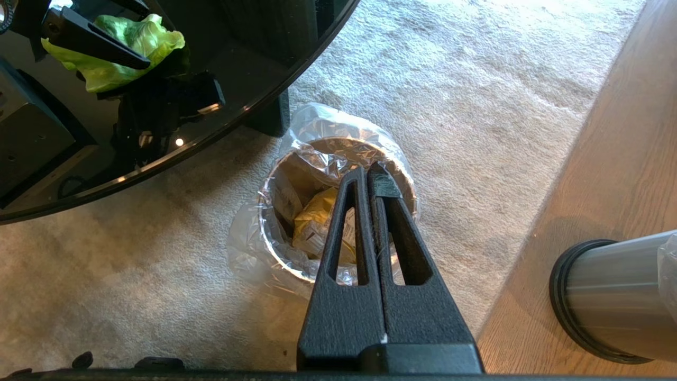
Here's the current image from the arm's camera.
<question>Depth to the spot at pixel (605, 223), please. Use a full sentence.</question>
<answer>From the viewpoint of this photo, the spot at pixel (605, 223) is 75.5 centimetres away.</answer>
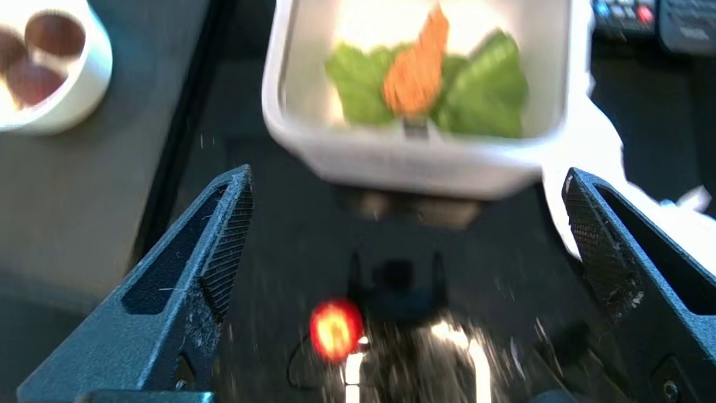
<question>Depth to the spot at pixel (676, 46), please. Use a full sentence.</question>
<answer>From the viewpoint of this photo, the spot at pixel (676, 46) is 30.8 centimetres away.</answer>
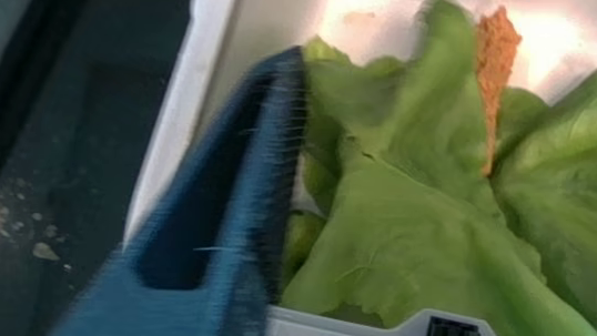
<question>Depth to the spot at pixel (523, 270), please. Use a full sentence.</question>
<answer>From the viewpoint of this photo, the spot at pixel (523, 270) is 20.7 centimetres away.</answer>
